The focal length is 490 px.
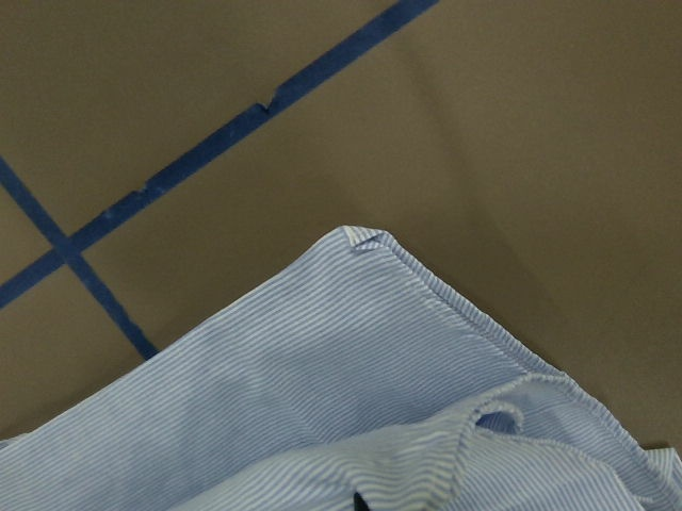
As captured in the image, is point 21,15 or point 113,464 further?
point 113,464

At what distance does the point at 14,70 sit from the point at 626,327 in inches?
12.45

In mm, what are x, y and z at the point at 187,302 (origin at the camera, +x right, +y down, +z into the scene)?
(-79, 25, 251)

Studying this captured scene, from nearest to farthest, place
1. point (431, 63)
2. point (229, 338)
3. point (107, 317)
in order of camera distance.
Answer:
1. point (431, 63)
2. point (229, 338)
3. point (107, 317)

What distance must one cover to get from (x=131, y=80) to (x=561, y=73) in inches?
7.52

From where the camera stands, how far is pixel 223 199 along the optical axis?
235 millimetres

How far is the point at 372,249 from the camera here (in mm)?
216

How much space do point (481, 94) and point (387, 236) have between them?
0.243ft

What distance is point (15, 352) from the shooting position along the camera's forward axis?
0.270 meters

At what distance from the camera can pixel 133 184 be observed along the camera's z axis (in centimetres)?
23.7

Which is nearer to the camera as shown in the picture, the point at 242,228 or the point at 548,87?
the point at 548,87

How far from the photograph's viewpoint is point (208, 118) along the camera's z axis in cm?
22.6

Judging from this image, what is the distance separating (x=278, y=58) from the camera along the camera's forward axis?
0.714 ft

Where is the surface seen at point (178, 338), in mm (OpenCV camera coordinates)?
(-85, 43, 254)

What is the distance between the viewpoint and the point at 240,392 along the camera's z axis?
243 millimetres

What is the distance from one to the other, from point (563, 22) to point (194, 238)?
0.192 meters

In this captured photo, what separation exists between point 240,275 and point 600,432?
7.48 inches

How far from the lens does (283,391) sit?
241mm

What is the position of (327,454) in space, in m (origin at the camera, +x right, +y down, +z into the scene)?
(-0.005, 0.068, 0.166)

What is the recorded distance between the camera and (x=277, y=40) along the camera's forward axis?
216mm

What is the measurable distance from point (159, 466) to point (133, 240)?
119 millimetres

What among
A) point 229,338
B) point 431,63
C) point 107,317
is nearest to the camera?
point 431,63

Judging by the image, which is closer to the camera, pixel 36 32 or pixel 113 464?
pixel 36 32
